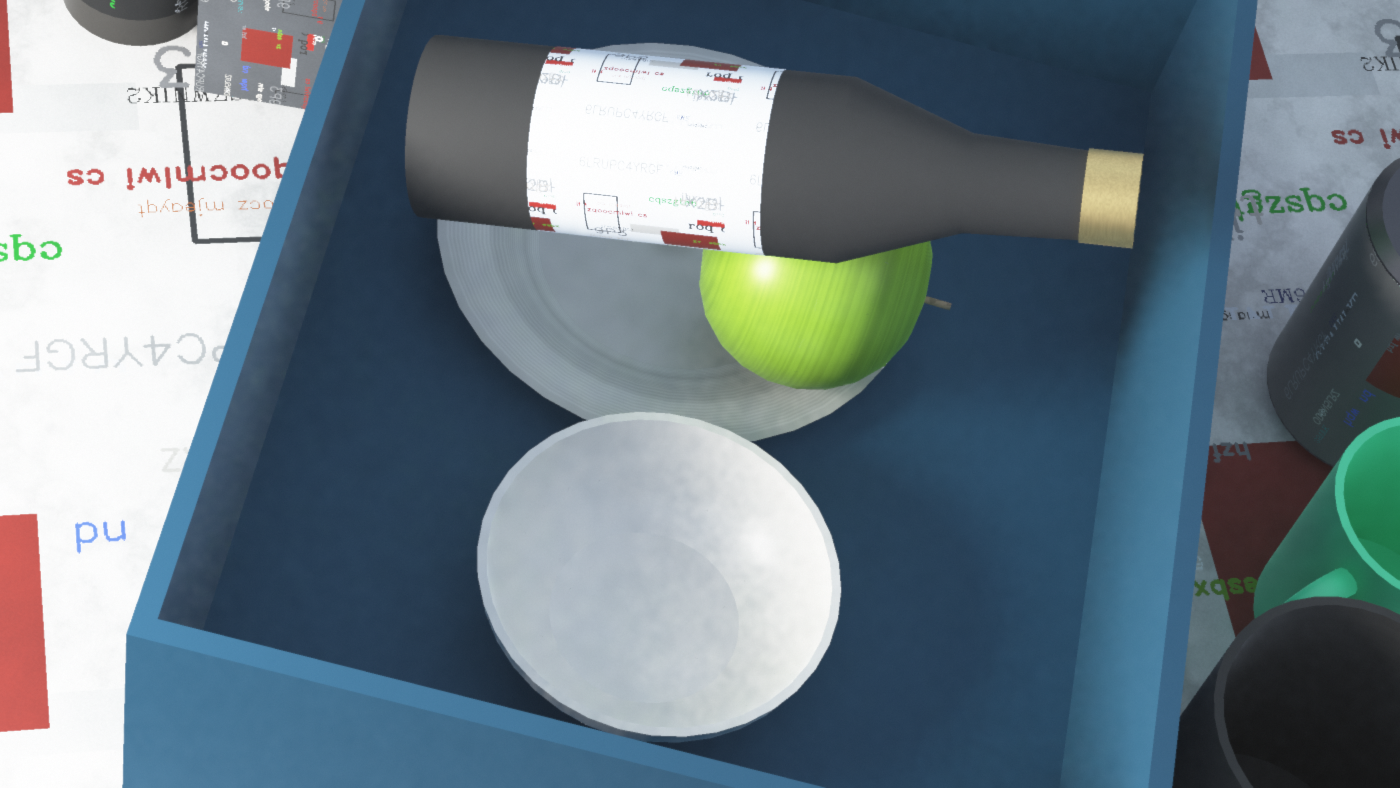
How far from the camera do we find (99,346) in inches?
39.76

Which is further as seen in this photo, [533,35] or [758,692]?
[533,35]

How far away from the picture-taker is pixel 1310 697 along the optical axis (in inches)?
37.75

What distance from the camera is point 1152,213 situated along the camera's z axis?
1.081 m

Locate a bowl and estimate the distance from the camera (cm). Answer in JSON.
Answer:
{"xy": [658, 576], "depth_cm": 99.2}

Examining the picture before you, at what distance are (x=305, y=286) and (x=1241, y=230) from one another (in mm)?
363

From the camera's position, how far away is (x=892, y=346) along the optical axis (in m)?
0.996

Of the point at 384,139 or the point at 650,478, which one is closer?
the point at 650,478

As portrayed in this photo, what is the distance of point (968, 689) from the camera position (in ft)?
3.263

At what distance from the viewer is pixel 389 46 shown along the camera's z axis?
3.560 feet

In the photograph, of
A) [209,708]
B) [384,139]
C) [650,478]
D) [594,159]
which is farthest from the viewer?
[384,139]

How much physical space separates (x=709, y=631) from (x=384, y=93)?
0.245 m

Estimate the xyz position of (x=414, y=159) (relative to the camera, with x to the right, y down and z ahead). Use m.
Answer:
(-0.091, -0.075, 0.940)

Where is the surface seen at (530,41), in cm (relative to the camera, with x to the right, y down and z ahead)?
(-6.4, -13.3, 110.9)

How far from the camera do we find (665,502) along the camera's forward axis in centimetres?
100.1

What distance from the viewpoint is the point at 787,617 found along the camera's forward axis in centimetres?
98.0

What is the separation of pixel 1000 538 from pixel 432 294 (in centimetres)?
21.7

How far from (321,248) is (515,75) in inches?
4.88
